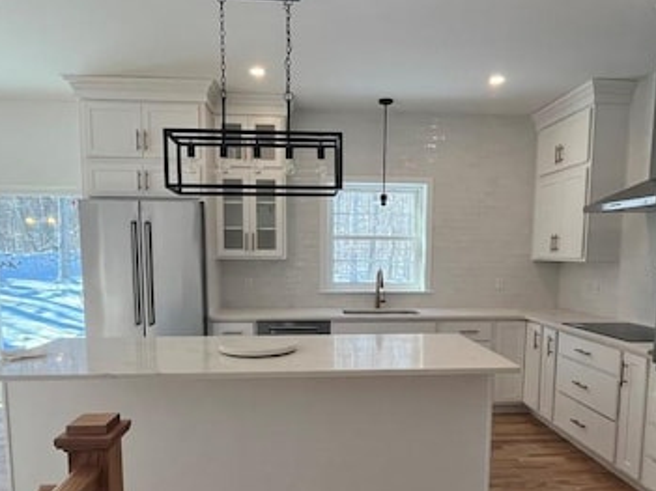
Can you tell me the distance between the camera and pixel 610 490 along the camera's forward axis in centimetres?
304

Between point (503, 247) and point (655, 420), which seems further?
point (503, 247)

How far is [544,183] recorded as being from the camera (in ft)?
16.0

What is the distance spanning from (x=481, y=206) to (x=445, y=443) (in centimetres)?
287

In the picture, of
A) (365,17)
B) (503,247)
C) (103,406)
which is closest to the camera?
(103,406)

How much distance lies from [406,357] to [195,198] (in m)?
2.16

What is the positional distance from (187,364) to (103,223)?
1.85 meters

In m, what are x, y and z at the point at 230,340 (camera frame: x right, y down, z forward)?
(-0.58, 0.58, 3.13)

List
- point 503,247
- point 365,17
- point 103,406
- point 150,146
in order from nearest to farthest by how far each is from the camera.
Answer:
point 103,406 → point 365,17 → point 150,146 → point 503,247

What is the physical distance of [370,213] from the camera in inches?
201

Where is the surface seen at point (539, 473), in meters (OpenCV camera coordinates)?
(1.40, 1.51, 3.28)

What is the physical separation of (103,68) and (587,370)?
400 cm

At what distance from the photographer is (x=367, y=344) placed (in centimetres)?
305

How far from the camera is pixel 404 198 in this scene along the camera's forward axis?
5.15 metres

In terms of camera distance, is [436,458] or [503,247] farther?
[503,247]

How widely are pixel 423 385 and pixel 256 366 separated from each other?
886mm

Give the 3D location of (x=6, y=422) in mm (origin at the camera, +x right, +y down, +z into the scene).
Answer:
(-1601, 898, 2608)

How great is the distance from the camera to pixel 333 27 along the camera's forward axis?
3.21 metres

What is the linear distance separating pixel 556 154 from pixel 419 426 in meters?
3.03

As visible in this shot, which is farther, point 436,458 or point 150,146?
point 150,146

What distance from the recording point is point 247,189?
9.78 ft

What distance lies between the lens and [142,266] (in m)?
3.96

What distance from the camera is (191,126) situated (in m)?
4.23
